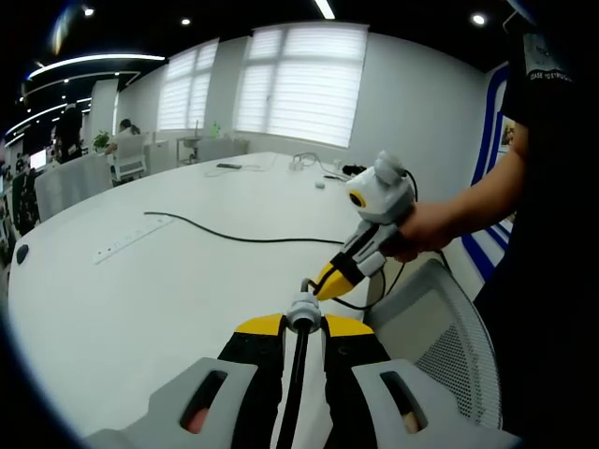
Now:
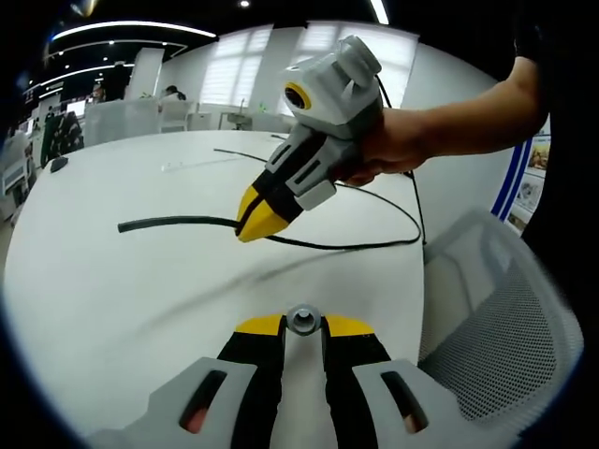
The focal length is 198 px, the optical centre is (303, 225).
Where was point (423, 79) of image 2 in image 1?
[377, 70]
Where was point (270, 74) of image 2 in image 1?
[221, 90]
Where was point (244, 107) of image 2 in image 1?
[199, 128]
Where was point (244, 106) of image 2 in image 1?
[199, 127]
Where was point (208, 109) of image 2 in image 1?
[164, 137]
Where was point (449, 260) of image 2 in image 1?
[394, 335]
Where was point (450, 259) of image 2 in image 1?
[395, 334]
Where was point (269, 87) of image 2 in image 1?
[220, 104]
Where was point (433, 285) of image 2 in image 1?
hidden
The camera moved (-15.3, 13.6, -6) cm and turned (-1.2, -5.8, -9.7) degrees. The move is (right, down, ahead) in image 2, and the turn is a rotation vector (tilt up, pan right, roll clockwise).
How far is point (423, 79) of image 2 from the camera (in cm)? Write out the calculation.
In image 1: (377, 70)
Lens distortion: too large to triangulate
Estimated depth ≈ 166.7 cm
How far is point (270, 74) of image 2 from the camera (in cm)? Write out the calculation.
In image 1: (221, 90)
Lens distortion: too large to triangulate
Estimated depth ≈ 265.6 cm
